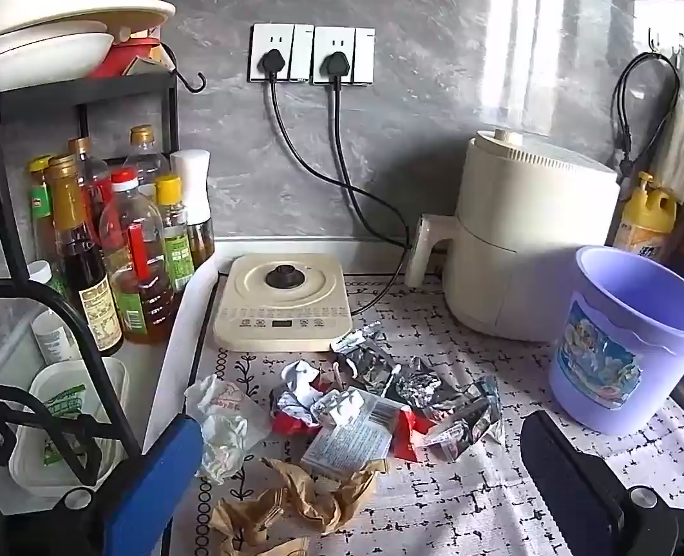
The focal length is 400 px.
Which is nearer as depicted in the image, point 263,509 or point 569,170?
point 263,509

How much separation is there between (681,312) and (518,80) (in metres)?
0.436

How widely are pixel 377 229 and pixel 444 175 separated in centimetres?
14.5

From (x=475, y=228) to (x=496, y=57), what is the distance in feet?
1.007

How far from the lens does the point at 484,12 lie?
1.613 ft

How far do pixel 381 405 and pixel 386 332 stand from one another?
15.7 cm

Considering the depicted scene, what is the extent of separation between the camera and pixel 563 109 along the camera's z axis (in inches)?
22.66

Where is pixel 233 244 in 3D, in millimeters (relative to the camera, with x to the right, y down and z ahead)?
(-178, -56, 634)

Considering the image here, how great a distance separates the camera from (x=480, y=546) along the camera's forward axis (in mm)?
259

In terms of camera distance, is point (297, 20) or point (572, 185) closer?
point (572, 185)

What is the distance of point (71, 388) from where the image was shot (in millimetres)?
355

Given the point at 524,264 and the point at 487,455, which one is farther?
the point at 524,264

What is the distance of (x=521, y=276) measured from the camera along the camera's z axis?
1.506ft

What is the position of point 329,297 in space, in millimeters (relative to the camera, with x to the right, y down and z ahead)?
(-17, 27, 536)

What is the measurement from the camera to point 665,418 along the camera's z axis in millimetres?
362

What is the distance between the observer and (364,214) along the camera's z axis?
25.41 inches

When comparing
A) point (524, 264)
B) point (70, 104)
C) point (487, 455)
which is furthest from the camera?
point (524, 264)

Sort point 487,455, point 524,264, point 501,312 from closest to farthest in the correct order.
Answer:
point 487,455 < point 524,264 < point 501,312

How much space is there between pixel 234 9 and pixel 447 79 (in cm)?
33.8

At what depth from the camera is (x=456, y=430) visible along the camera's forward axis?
1.158ft

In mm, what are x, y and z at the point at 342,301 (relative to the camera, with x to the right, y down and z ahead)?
(0, 32, 530)

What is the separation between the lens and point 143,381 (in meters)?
0.412

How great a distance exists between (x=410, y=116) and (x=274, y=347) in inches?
15.63
